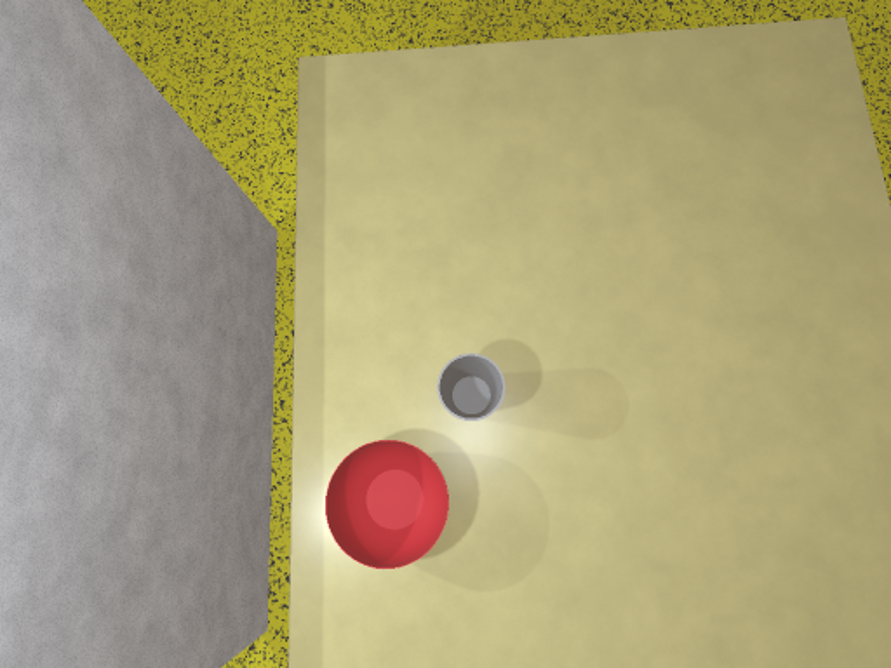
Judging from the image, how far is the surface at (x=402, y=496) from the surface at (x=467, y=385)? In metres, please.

about 0.17 m

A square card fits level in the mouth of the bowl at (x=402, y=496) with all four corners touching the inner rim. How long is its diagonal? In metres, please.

about 0.14 m

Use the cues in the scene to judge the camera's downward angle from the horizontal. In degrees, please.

about 77 deg

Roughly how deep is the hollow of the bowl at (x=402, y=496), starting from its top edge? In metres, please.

about 0.07 m

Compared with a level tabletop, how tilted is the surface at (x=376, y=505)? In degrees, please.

about 1 deg

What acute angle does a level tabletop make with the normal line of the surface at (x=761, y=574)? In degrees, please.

about 90 deg

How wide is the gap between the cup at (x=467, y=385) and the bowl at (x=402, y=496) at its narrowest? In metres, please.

about 0.06 m

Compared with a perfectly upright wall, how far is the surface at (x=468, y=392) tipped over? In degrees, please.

about 90 deg

